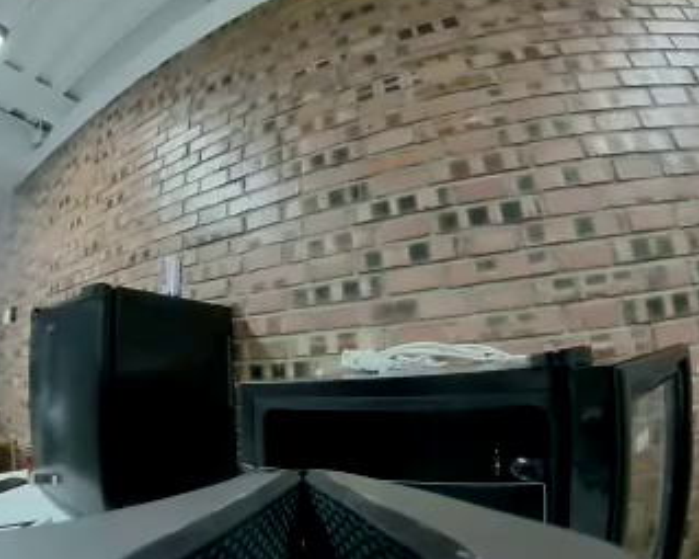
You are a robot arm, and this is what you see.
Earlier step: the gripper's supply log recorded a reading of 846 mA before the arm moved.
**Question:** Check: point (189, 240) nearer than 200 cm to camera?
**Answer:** yes

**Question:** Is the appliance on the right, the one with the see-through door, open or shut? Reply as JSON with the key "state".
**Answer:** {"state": "open"}

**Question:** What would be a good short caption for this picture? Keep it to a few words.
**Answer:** Black appliances against a brick wall

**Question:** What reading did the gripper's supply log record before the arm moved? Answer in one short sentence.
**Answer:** The log recorded a reading of 846 mA.

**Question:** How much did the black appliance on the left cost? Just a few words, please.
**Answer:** Can't tell from the photo.

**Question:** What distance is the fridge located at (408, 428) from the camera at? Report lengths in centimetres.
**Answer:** It's roughly 36.7 cm from the lens.

